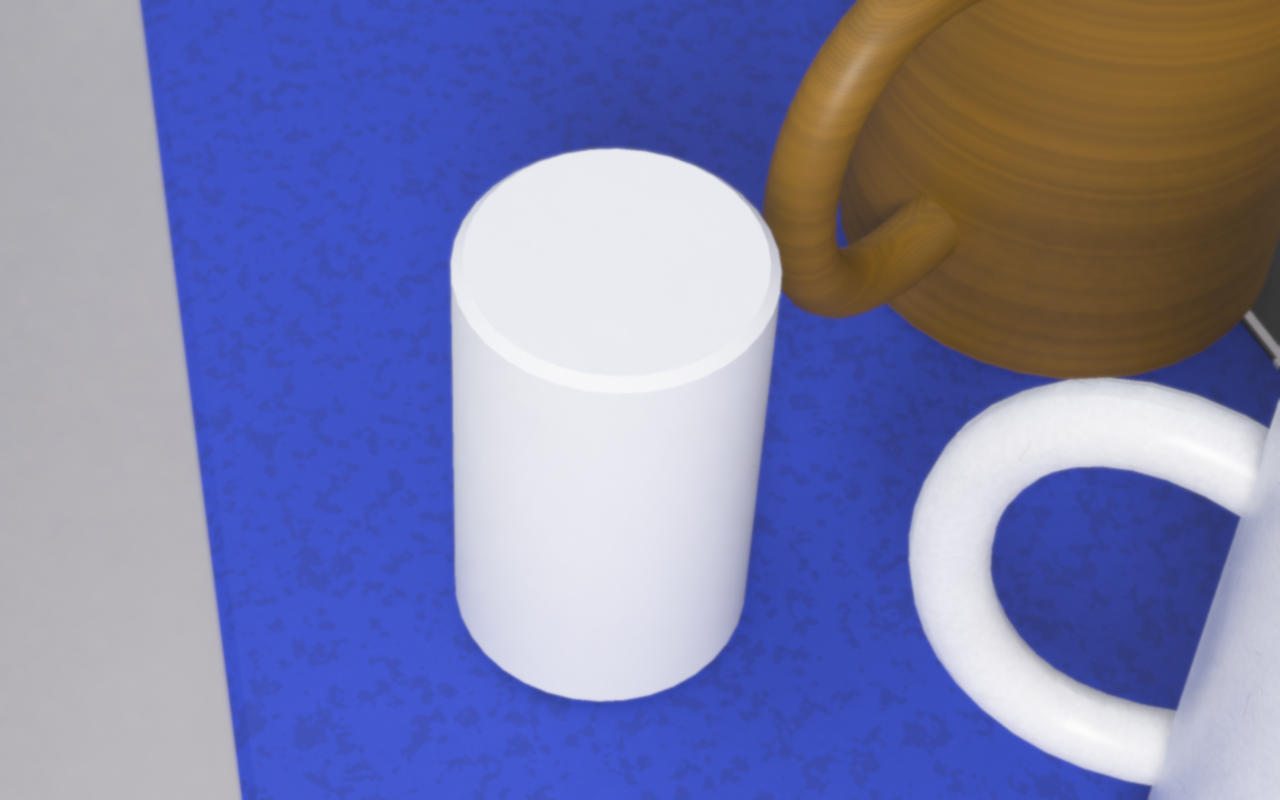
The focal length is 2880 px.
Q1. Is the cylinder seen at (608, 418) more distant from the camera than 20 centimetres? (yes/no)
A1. yes

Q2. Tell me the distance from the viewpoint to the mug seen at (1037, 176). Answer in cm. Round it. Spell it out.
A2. forty centimetres

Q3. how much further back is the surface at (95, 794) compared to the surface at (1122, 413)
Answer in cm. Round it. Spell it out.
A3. eighty-two centimetres

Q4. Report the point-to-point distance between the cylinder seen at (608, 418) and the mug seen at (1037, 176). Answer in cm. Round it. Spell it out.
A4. nine centimetres

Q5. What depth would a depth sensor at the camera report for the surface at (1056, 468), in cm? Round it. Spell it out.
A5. thirty-two centimetres

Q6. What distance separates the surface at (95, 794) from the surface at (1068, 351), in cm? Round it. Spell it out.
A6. seventy-eight centimetres

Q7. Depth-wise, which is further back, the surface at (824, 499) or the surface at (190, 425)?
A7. the surface at (190, 425)

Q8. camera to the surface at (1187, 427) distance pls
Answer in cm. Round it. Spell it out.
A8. thirty-two centimetres

